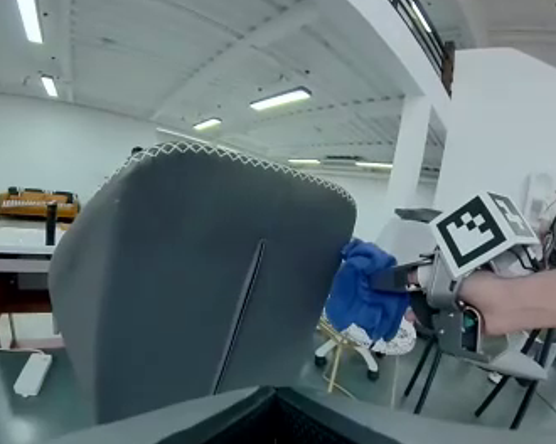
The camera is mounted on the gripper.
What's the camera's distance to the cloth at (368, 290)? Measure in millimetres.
340 millimetres.

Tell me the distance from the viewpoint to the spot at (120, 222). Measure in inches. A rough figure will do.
8 inches.

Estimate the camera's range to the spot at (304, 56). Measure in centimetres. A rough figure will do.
280 centimetres.

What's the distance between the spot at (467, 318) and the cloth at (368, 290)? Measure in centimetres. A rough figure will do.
14 centimetres.

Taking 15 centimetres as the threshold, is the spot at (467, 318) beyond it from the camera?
Yes.

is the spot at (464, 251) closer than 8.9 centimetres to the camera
No.

